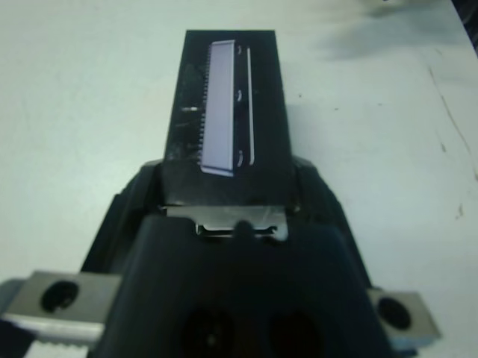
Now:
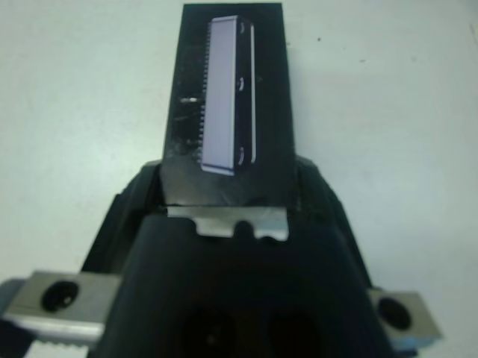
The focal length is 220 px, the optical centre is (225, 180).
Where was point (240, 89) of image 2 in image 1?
moved
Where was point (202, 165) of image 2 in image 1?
moved
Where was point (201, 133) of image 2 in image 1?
moved
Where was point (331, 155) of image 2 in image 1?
hidden
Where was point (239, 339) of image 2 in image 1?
on the gripper
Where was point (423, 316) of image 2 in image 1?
on the gripper
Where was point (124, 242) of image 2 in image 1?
on the gripper
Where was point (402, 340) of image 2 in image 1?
on the gripper
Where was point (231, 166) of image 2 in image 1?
moved
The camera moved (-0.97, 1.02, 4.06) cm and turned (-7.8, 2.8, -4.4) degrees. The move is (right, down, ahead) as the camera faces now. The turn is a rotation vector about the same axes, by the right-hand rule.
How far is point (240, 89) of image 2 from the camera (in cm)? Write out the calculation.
Same point in image 1: it moved, so can't triangulate
Depth ≈ 10.3 cm
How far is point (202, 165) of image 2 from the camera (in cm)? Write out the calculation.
Same point in image 1: it moved, so can't triangulate
Depth ≈ 9.4 cm
